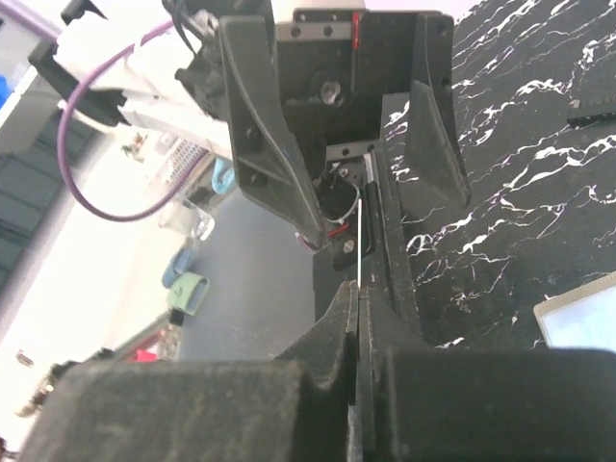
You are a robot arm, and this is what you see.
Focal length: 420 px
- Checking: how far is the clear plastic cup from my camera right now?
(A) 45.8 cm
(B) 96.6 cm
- (B)
